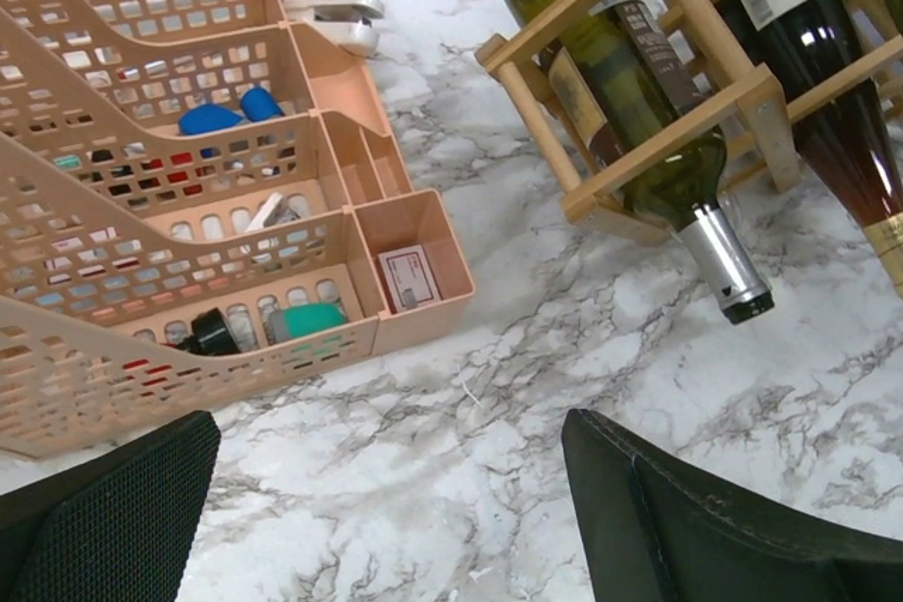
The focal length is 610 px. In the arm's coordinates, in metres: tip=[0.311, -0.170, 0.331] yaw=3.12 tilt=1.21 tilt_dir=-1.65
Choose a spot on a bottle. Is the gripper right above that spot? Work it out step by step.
Bottle: at (621, 83)
Spot straight below the gripper: (339, 514)
Gap right in the image ≈ 0.155 m
Gap up in the image ≈ 0.243 m
Image right, in the arm's axes = (cos(yaw), sin(yaw)) = (cos(3.12), sin(3.12)) = (-1.000, 0.022)
Image up, in the arm's axes = (-sin(yaw), cos(yaw)) = (-0.022, -1.000)
Move = gap right × image right + gap up × image up = 0.155 × (-1.000, 0.022) + 0.243 × (-0.022, -1.000) = (-0.160, -0.240) m
Goal = tip + move = (0.311, -0.170) + (-0.160, -0.240) = (0.151, -0.410) m
Length of the move = √((-0.160)² + (-0.240)²) = 0.288 m
Lined up (within 0.02 m)? 0.288 ≥ 0.02, so no
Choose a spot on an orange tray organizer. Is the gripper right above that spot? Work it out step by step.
Orange tray organizer: at (50, 288)
Spot straight below the gripper: (339, 514)
Gap right in the image ≈ -0.190 m
Gap up in the image ≈ 0.130 m
Image right, in the arm's axes = (cos(yaw), sin(yaw)) = (cos(3.12), sin(3.12)) = (-1.000, 0.022)
Image up, in the arm's axes = (-sin(yaw), cos(yaw)) = (-0.022, -1.000)
Move = gap right × image right + gap up × image up = -0.190 × (-1.000, 0.022) + 0.130 × (-0.022, -1.000) = (0.187, -0.134) m
Goal = tip + move = (0.311, -0.170) + (0.187, -0.134) = (0.498, -0.304) m
Length of the move = √(0.187² + (-0.134)²) = 0.230 m
Lined up (within 0.02 m)? 0.230 ≥ 0.02, so no
